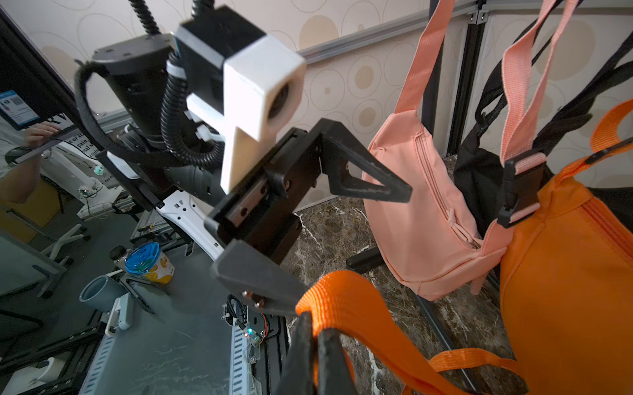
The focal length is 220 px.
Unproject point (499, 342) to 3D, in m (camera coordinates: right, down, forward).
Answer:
(0.344, 0.255, 0.412)

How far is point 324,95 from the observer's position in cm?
63.4

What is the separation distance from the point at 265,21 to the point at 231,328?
2.244 ft

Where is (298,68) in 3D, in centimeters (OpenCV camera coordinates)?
(-0.8, -5.3, 9.9)

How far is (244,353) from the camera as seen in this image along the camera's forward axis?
49.4 cm

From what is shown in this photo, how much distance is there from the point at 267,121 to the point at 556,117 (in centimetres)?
23.6

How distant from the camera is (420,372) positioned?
0.108 meters

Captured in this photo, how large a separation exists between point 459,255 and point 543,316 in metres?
0.085

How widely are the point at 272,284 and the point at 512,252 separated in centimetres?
26.7

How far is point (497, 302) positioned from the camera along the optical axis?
45.7 centimetres

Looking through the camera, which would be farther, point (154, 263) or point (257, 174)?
point (154, 263)

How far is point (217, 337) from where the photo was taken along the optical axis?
1.747 ft

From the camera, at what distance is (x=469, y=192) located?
33.9 cm

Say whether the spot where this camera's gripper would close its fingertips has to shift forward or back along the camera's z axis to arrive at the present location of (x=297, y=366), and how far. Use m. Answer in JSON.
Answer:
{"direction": "back", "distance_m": 0.031}

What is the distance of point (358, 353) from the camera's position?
17.68 inches

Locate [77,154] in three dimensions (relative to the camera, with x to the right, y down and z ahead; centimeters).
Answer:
(-99.8, -16.1, 92.7)

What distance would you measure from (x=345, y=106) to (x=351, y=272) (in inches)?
24.89

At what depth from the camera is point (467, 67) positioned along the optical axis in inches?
26.18

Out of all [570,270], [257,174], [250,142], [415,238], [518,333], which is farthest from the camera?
[415,238]

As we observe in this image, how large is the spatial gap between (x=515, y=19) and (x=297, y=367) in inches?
31.73

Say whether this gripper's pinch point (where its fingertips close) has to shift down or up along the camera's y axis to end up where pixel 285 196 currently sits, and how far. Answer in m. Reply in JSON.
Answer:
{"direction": "up", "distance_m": 0.050}

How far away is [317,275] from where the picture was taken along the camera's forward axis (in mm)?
592

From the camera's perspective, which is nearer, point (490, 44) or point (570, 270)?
point (570, 270)

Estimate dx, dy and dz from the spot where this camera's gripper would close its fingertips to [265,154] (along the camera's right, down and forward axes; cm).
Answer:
(-3.6, -7.8, 6.1)

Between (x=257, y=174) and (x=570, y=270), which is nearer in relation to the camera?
(x=257, y=174)

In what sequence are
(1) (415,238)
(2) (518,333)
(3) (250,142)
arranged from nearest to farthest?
(3) (250,142) < (2) (518,333) < (1) (415,238)

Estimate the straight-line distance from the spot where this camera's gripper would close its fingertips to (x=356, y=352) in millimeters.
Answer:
441
